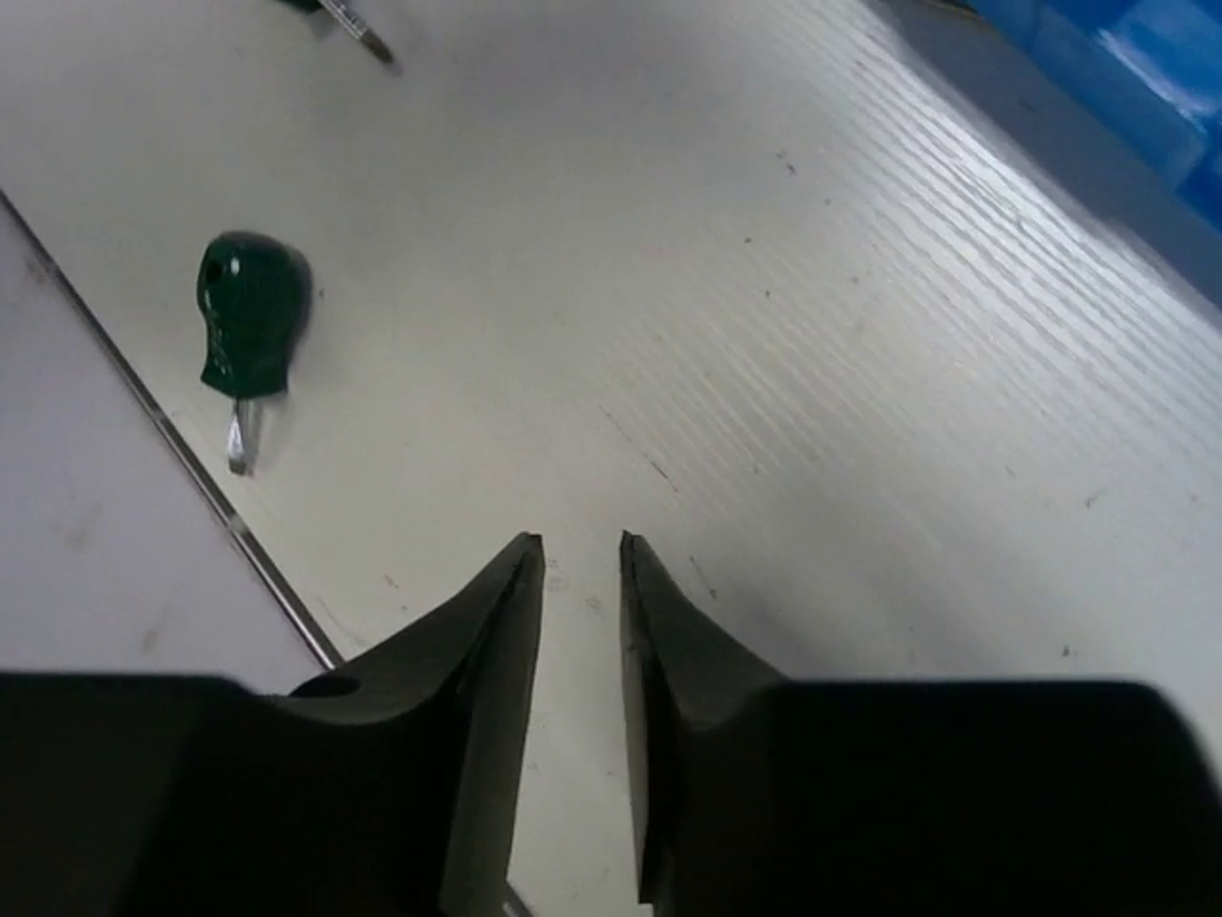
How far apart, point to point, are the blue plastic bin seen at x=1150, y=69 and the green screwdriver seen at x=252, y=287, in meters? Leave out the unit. 0.261
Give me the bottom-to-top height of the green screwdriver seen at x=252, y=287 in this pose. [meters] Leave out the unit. 0.032
